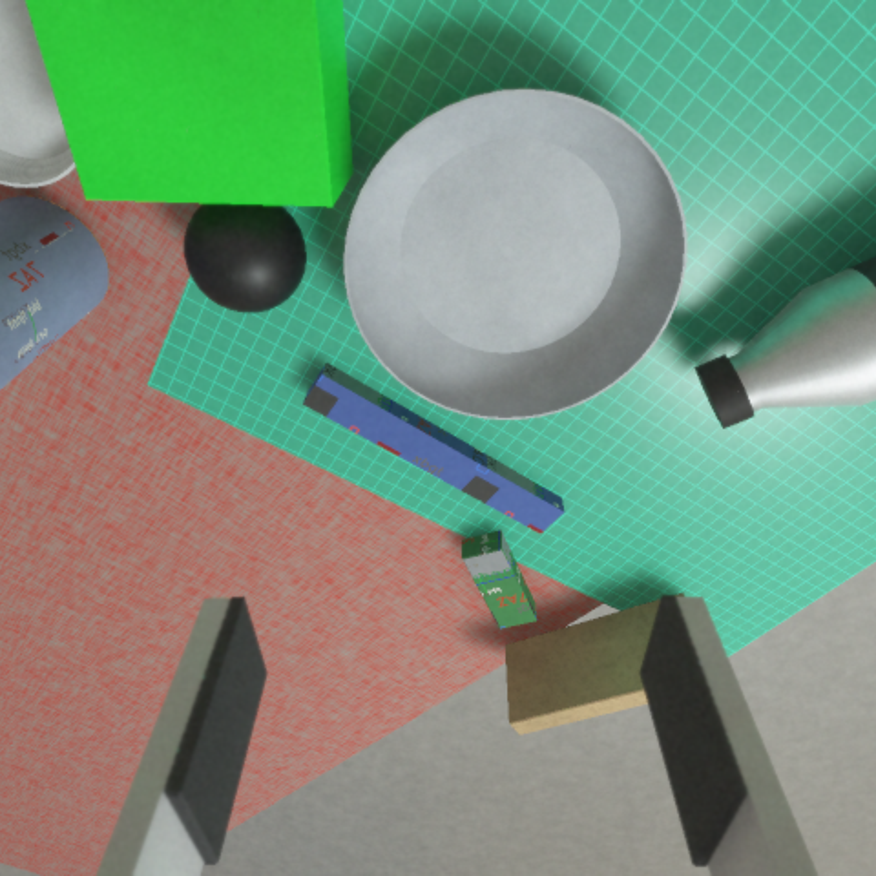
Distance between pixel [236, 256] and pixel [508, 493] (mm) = 181
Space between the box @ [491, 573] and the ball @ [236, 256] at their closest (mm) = 177
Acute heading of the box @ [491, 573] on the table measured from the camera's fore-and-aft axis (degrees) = 25
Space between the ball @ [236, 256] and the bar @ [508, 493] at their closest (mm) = 43
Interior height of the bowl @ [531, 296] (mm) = 27
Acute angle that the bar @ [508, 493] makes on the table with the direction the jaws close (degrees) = 35
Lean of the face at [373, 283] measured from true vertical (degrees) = 40
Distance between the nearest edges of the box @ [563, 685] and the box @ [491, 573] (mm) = 32
